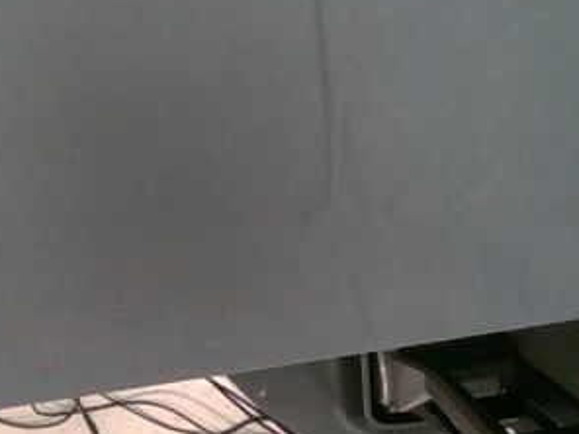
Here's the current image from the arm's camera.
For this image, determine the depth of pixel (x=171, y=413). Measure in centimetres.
145 centimeters
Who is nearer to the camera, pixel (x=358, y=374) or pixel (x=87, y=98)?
pixel (x=87, y=98)
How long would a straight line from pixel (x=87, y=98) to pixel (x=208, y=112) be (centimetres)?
4 centimeters
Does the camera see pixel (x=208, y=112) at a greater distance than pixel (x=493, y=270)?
no
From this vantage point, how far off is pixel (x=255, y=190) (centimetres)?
28 centimeters
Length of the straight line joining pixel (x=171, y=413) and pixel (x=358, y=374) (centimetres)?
58 centimeters
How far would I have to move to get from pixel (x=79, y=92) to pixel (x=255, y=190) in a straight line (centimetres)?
7 centimeters
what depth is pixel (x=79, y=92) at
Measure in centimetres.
26 centimeters
